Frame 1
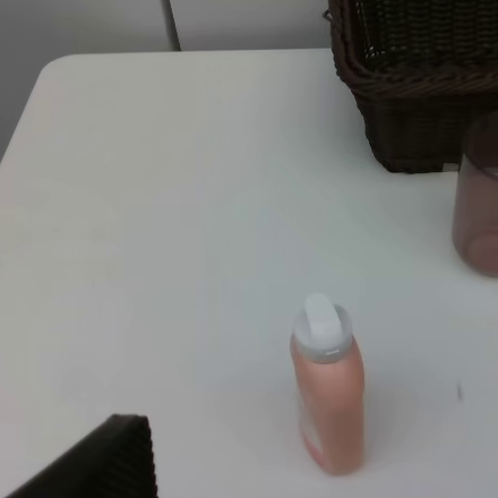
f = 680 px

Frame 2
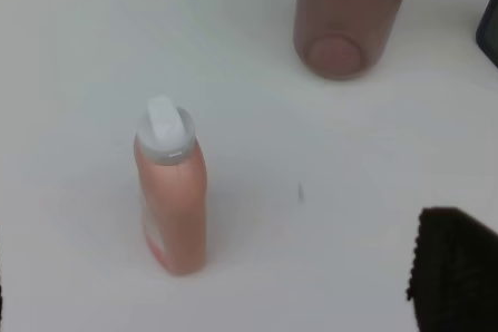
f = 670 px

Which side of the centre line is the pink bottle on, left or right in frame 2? left
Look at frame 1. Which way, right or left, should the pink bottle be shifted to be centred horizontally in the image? left
